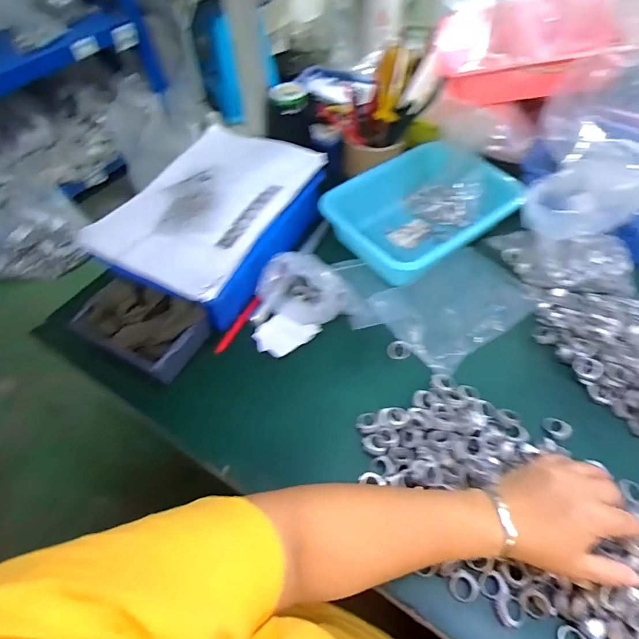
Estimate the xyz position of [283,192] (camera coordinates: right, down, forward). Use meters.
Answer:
(-0.051, -0.181, 0.580)

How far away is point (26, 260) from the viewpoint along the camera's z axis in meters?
2.01

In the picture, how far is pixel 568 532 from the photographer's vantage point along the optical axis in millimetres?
320

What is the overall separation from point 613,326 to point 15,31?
2174mm

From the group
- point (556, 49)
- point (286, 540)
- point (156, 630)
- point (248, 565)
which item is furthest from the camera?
point (556, 49)

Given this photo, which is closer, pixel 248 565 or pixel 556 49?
pixel 248 565

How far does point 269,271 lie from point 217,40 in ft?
5.94

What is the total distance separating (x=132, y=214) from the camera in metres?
0.62

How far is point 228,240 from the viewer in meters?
0.53

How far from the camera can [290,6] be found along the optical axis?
2.30 m

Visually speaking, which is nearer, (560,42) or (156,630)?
(156,630)

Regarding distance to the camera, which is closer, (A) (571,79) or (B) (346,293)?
(B) (346,293)

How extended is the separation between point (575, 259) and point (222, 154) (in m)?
0.52

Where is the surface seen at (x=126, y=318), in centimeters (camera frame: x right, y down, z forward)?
(-25.1, -0.2, 52.6)

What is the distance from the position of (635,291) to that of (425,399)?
35.1cm

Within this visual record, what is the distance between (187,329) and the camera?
50.8 centimetres

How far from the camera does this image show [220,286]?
50.0 cm

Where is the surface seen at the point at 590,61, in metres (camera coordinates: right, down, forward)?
(0.423, -0.401, 0.634)

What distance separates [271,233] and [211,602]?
44.2 centimetres

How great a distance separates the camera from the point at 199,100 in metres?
1.98

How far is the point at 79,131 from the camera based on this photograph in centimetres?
186.5

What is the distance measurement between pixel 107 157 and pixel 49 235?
495 millimetres

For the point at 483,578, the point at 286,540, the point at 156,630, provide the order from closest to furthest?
the point at 156,630, the point at 286,540, the point at 483,578
